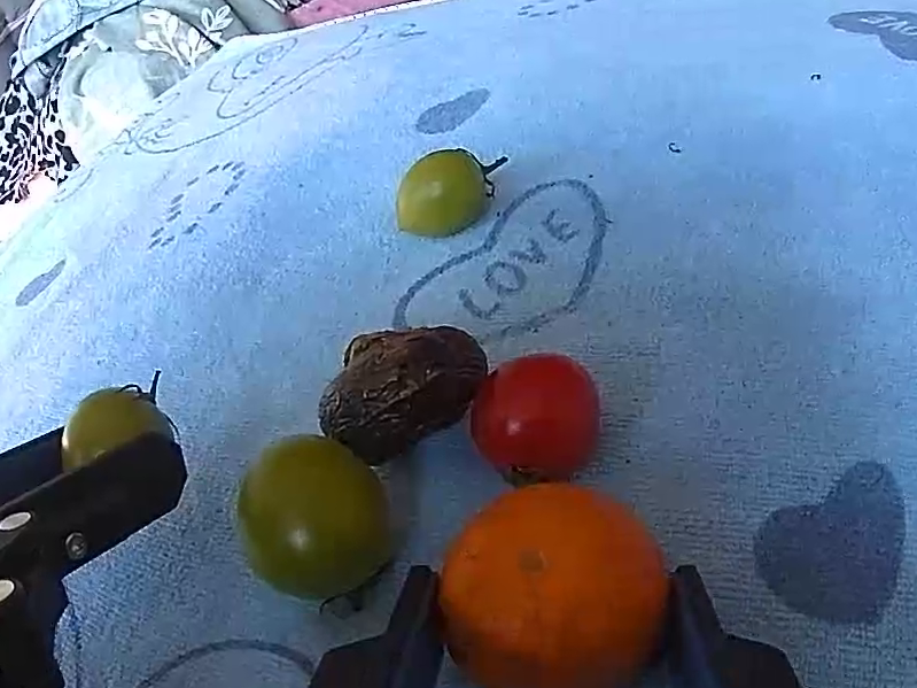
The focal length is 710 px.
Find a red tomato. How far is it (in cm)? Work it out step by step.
Pixel: (533, 416)
Opposite edges: (468, 422), (602, 413)
Span in the image = √((602 − 468)² + (422 − 413)²) = 134 px
Real span ≈ 2.8 cm
Distance = focal length × real span / span in the image = 710 × 2.8 / 134 = 14.8 cm
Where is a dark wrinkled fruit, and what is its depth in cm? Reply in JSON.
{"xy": [405, 394], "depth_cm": 14.5}
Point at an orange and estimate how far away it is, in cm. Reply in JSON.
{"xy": [556, 610], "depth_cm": 10.2}
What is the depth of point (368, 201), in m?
0.260
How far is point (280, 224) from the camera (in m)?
0.262
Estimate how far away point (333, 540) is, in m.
0.130
